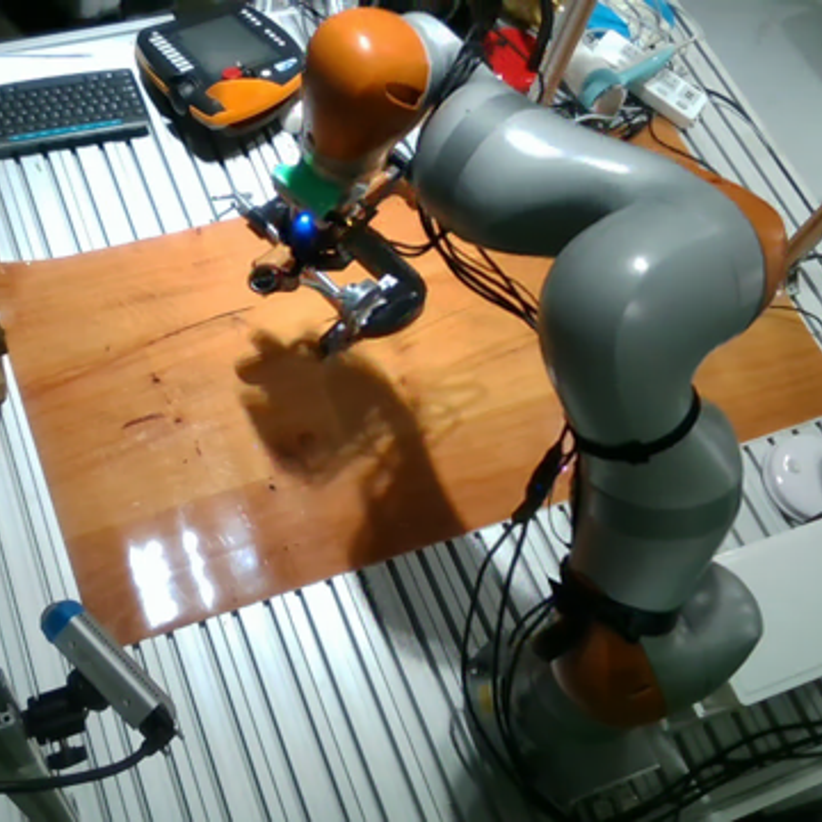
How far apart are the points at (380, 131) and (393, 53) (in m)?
0.081
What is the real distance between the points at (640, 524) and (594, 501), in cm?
4.6
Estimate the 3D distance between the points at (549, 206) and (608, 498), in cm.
25.7
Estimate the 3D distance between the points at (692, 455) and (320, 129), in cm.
49.4
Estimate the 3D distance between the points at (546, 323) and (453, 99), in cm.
24.8
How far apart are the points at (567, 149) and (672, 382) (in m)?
0.221
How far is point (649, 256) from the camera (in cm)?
76.6
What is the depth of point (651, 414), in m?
0.806
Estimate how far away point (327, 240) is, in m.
1.291
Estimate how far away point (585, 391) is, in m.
0.808
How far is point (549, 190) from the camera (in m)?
0.875
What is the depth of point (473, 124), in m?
0.902
